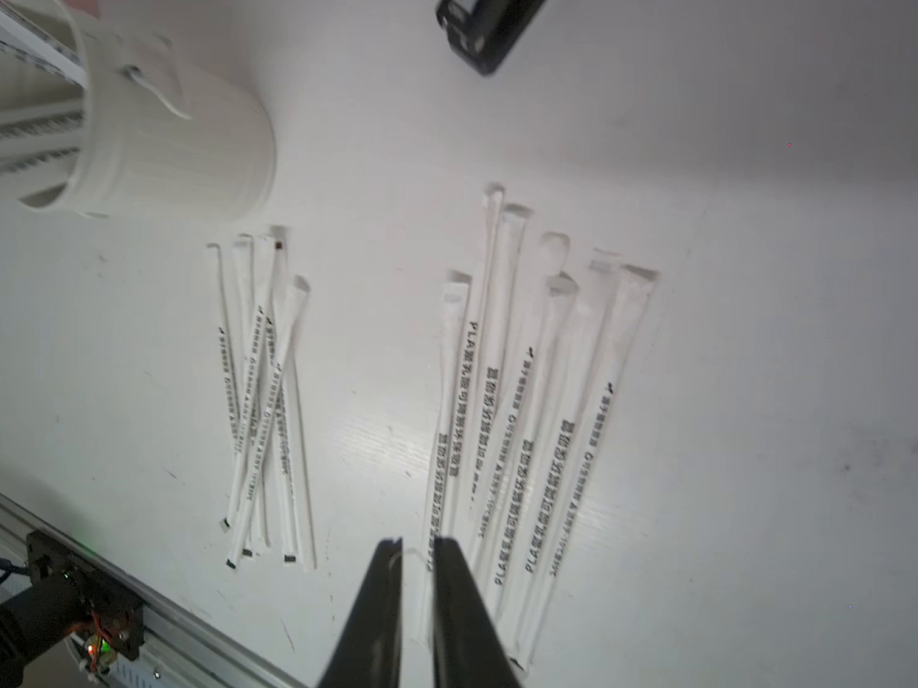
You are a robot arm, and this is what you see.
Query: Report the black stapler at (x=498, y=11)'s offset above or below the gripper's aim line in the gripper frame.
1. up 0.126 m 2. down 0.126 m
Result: 1
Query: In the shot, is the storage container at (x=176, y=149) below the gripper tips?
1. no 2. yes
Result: 1
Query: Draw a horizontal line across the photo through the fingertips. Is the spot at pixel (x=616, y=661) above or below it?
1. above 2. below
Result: 2
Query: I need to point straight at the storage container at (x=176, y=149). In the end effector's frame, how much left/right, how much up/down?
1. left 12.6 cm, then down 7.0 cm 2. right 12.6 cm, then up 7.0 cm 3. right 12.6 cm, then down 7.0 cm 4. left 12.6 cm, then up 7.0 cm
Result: 4
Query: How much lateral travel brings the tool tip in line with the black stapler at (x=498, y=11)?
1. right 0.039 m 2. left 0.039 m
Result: 1
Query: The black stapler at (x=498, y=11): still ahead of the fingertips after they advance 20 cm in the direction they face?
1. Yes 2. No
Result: 2
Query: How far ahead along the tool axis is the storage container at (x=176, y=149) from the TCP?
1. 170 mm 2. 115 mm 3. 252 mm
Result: 1
